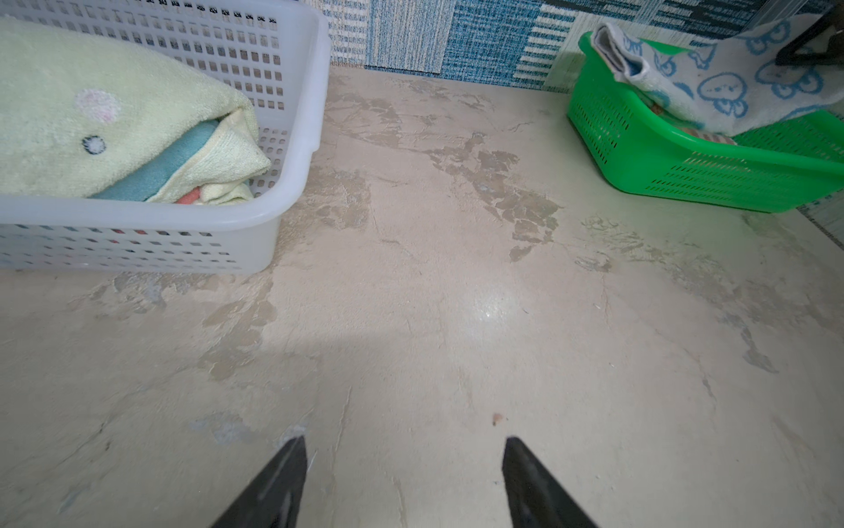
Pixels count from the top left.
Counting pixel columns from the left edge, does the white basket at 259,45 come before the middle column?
yes
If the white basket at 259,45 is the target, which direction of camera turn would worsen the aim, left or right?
right
